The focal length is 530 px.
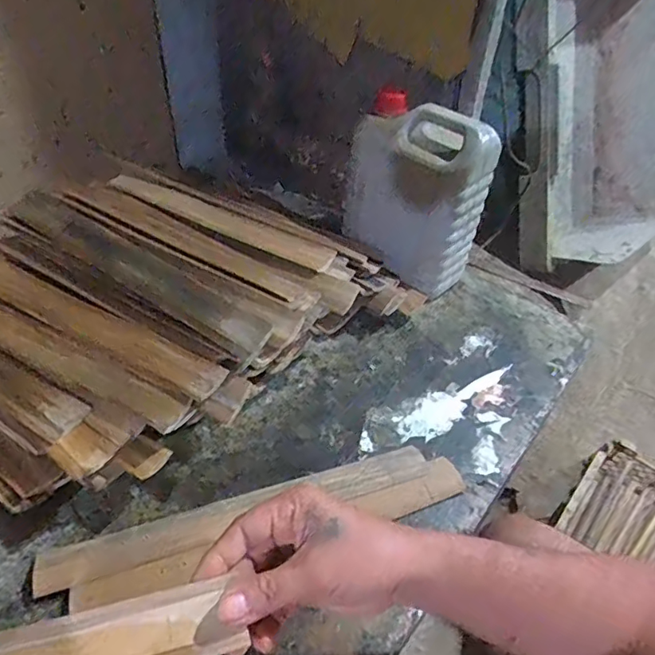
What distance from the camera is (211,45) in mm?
882

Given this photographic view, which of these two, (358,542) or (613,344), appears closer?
(358,542)

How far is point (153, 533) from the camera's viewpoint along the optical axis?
0.468 meters

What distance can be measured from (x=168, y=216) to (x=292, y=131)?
334 mm

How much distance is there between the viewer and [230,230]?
0.630m

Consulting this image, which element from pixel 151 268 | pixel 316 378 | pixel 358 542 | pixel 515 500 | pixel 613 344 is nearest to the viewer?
pixel 358 542

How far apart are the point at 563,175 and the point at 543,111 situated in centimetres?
21.9

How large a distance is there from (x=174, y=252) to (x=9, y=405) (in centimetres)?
21.3

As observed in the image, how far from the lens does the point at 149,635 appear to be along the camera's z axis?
0.985 feet

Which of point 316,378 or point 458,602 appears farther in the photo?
point 316,378

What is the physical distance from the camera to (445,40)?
0.654 metres

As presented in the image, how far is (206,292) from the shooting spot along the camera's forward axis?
0.524 meters

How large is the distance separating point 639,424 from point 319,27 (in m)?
0.960

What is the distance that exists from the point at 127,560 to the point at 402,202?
19.52 inches

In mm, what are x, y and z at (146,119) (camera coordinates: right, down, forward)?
(-297, -340, 874)

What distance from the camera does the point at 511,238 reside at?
115.1 centimetres

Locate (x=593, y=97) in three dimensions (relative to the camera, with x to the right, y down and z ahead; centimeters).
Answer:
(56.3, -48.7, 112.9)

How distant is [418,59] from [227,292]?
0.406 m

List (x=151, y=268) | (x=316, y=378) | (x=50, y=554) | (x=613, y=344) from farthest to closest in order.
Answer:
(x=613, y=344) > (x=316, y=378) > (x=151, y=268) > (x=50, y=554)

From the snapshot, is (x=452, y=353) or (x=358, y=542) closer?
(x=358, y=542)

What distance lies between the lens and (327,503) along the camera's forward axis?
1.137ft

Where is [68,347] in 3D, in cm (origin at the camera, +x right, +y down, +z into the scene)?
(-25.0, 2.0, 51.6)

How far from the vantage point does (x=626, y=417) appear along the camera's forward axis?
1092mm
